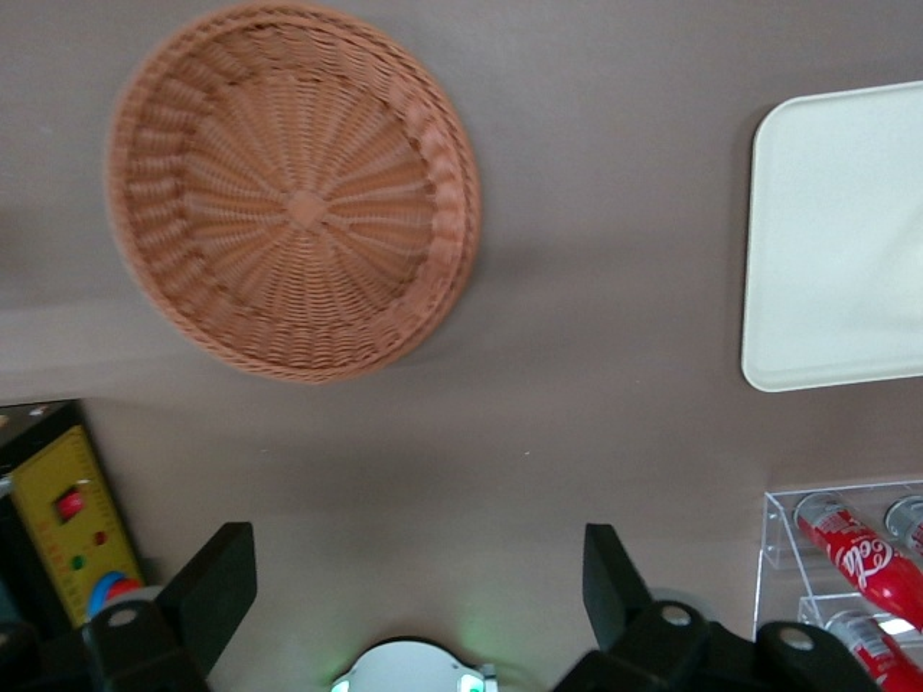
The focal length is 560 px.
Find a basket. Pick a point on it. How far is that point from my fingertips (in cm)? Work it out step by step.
Where the fingertips would meet: pixel (424, 532), depth ≈ 16.3 cm
Basket: pixel (297, 189), depth ≈ 48.1 cm
Forward = object depth - fingertip depth = 48.1 - 16.3 = 31.8 cm
Right of the fingertips ≈ -13.2 cm
Down from the fingertips ≈ -19.4 cm
Straight-line distance = √(forward² + right² + down²) = √(31.8² + (-13.2)² + (-19.4)²) = 39.5 cm
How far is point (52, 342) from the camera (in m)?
0.54
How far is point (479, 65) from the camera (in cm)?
45.1
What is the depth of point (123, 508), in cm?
61.0
